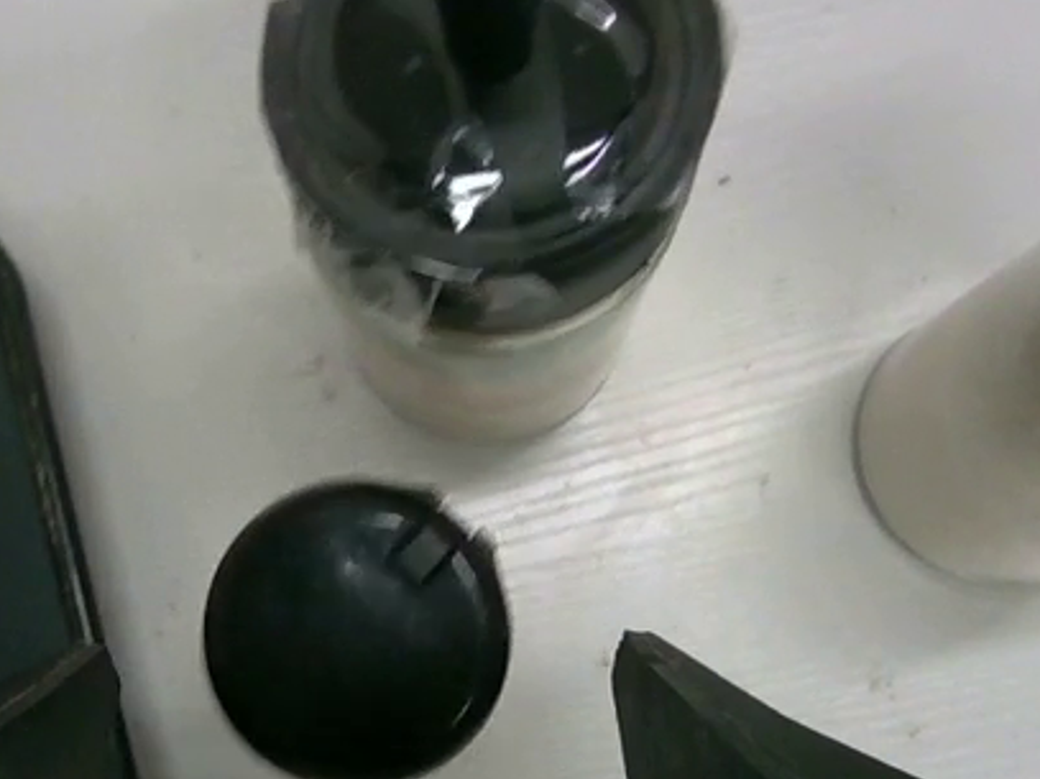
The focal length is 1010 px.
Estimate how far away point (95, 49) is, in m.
0.255
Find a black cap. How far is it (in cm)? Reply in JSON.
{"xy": [353, 619], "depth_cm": 13.0}
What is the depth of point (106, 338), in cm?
24.7
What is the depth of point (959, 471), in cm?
18.3
